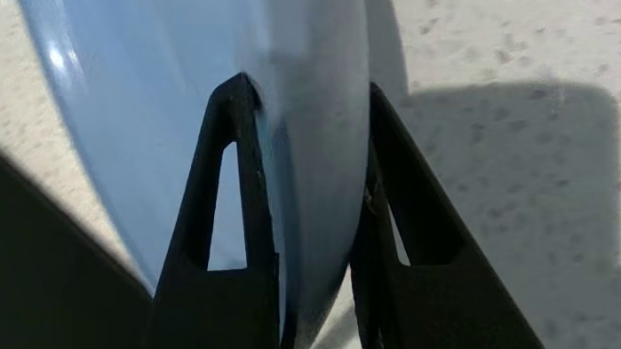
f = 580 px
Estimate how far point column 8, row 216 lies from point column 55, row 154 in the physical scene.
Options: 2.1 centimeters | 3.8 centimeters
3.8 centimeters
Estimate the distance from the camera to point column 59, row 254.
Options: 23.5 centimeters | 12.5 centimeters
23.5 centimeters
Tell me the distance from the viewpoint to point column 71, row 187.
Options: 24.0 centimeters | 16.8 centimeters | 11.8 centimeters
24.0 centimeters
How much distance separates the camera from point column 15, row 40?
Options: 16.9 centimeters | 11.3 centimeters | 25.3 centimeters
25.3 centimeters
For this image, determine the depth of point column 115, row 272.
Options: 35.0 centimeters | 22.0 centimeters | 13.9 centimeters | 8.8 centimeters
22.0 centimeters
depth from camera for point column 55, row 154
Options: 13.0 centimeters | 24.4 centimeters
24.4 centimeters
